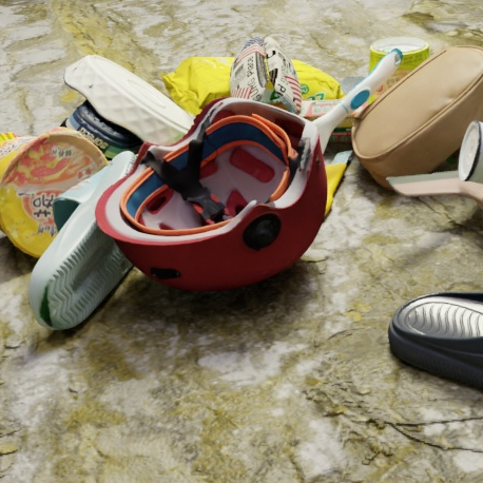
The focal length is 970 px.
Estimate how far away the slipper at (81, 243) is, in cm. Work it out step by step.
Edges: (119, 153), (64, 329)
Actual span parallel to the image plane: about 18.9 cm
Span in pixels = sqrt((119 - 64)^2 + (329 - 153)^2) = 184 px
Distance = focal length * actual span / span in pixels = 970 * 18.9 / 184 = 99.6 cm
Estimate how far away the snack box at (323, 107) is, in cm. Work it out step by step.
Edges: (303, 109), (364, 109)
Actual span parallel to the image plane: about 8.2 cm
Span in pixels = 364 - 303 = 61 px
Distance = focal length * actual span / span in pixels = 970 * 8.2 / 61 = 130.4 cm
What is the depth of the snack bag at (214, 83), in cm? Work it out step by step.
Edges: (169, 97), (336, 79)
Actual span parallel to the image plane: about 24.2 cm
Span in pixels = sqrt((336 - 169)^2 + (97 - 79)^2) = 168 px
Distance = focal length * actual span / span in pixels = 970 * 24.2 / 168 = 139.7 cm
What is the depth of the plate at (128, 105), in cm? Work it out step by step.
Edges: (69, 65), (183, 135)
Actual span parallel to the image plane: about 17.6 cm
Span in pixels = sqrt((183 - 69)^2 + (135 - 65)^2) = 134 px
Distance = focal length * actual span / span in pixels = 970 * 17.6 / 134 = 127.4 cm
